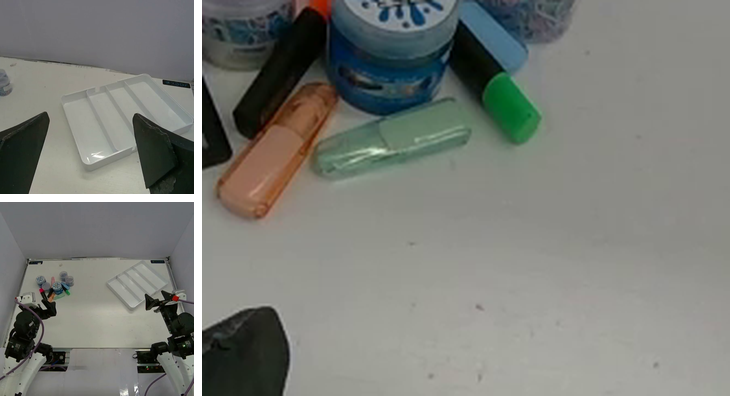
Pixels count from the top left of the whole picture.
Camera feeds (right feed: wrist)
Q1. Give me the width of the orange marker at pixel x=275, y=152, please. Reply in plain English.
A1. I'd say 2.6 centimeters.

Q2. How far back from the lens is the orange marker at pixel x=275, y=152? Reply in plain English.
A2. Roughly 42.2 centimeters.

